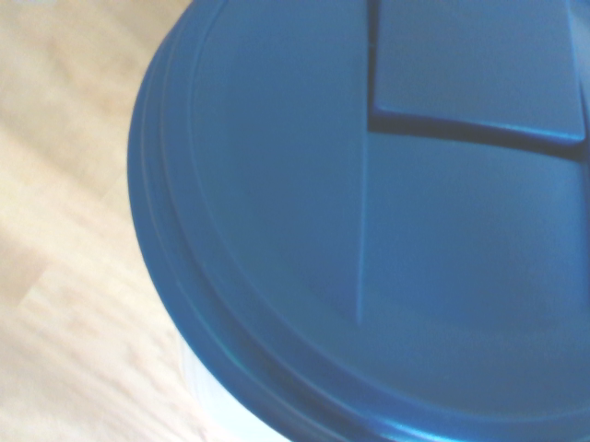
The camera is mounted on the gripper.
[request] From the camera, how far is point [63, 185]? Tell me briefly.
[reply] 43 centimeters from the camera.
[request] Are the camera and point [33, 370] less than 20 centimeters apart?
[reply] No.
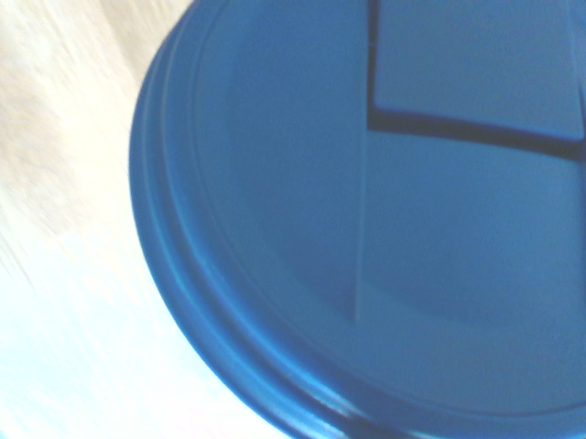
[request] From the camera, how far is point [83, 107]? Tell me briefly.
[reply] 37 centimeters from the camera.
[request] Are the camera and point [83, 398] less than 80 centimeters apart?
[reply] Yes.
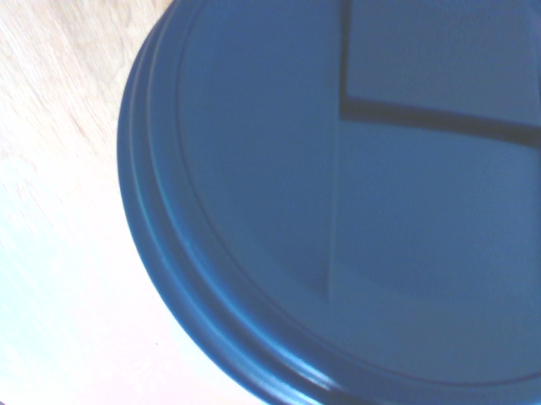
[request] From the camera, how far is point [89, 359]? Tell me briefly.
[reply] 49 centimeters from the camera.
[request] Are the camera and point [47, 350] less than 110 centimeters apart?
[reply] Yes.
